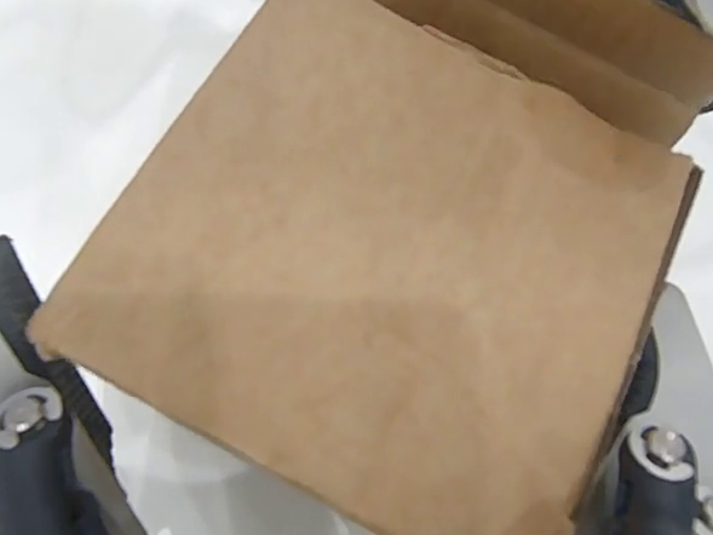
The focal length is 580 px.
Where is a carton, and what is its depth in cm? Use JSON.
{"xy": [390, 305], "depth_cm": 8.6}
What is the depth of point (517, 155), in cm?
9.7
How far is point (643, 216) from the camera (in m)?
0.099
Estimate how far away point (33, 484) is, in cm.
7.2
